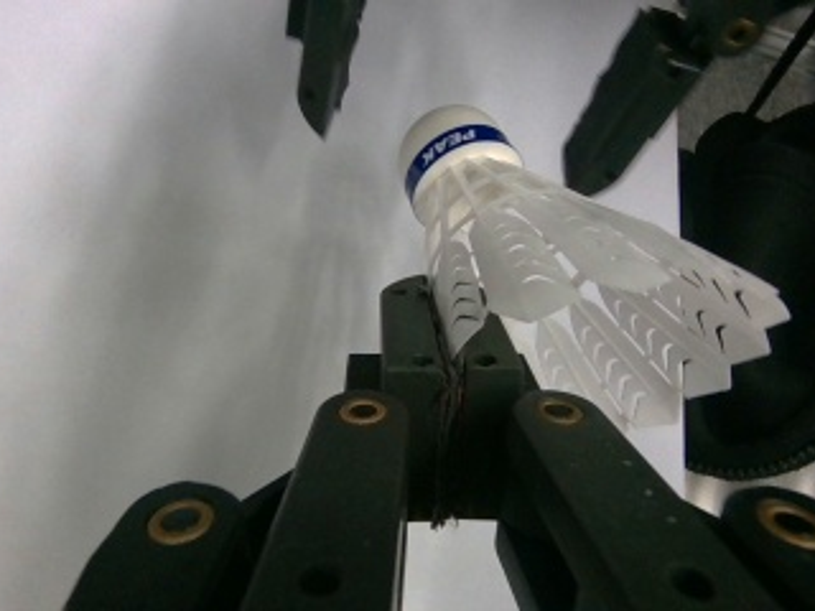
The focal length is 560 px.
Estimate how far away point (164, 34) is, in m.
0.20
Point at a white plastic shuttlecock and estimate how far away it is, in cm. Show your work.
Position in the image: (653, 314)
Edge pixels: (410, 198), (726, 388)
Span in the image = √((726 - 410)² + (388 - 198)²) = 369 px
True span ≈ 6.0 cm
Depth = focal length × true span / span in the image = 560 × 6.0 / 369 = 9.1 cm
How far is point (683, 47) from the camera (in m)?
0.11
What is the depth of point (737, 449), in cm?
20.8
